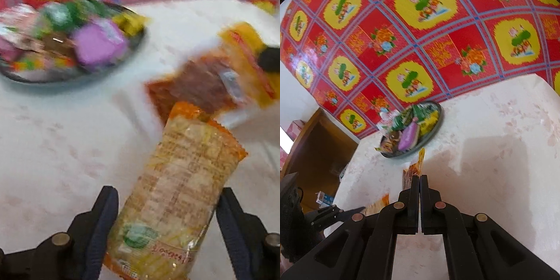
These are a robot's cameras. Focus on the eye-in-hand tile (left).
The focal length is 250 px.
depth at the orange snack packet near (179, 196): 10.9 centimeters
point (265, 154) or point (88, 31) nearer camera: Point (265, 154)
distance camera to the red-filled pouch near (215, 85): 16.2 centimeters
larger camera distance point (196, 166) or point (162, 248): Point (196, 166)
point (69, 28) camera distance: 21.7 centimeters
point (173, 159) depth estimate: 12.0 centimeters
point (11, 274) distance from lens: 6.8 centimeters
